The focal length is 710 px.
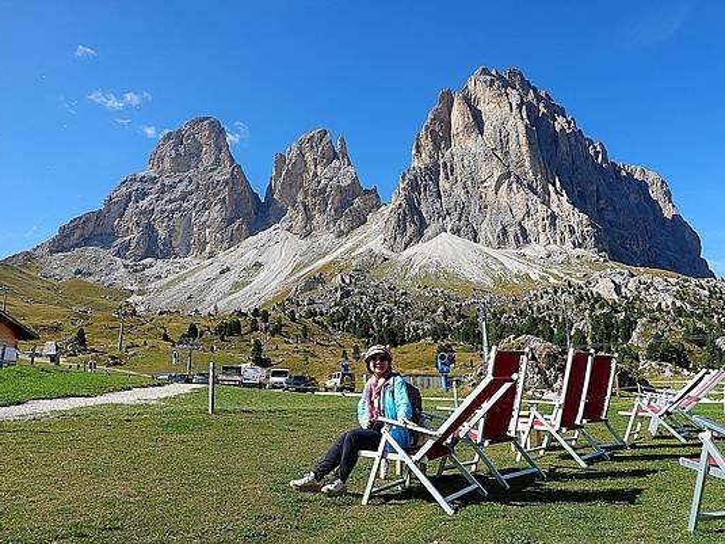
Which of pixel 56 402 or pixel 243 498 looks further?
pixel 56 402

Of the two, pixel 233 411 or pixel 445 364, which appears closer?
pixel 233 411

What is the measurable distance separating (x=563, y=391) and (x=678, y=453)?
108 inches

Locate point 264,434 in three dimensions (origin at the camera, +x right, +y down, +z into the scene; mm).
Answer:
(-1869, 3122, 13684)

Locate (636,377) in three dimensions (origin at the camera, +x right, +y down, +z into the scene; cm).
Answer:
(1516, 586, 3913)

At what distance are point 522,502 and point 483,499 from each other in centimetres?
40

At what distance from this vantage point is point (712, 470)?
571 centimetres

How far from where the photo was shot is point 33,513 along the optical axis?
612cm

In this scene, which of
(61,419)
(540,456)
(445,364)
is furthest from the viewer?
(445,364)

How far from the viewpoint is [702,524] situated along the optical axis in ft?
20.1

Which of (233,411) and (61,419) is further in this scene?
(233,411)

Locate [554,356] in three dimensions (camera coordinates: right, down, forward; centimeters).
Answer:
(1100, 481, 4046)

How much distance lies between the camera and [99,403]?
22.7 m

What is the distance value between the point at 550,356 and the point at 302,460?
3252cm

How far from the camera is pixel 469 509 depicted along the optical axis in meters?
6.83

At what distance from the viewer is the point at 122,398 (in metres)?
26.8

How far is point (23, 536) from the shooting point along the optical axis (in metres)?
5.30

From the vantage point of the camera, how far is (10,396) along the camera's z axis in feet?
72.3

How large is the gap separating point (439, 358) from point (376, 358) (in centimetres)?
1754

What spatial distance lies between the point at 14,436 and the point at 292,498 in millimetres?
7196

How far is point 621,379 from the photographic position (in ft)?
127

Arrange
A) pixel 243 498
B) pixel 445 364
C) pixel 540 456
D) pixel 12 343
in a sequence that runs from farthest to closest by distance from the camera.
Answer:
pixel 12 343 > pixel 445 364 > pixel 540 456 > pixel 243 498

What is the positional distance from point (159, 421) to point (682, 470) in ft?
36.0
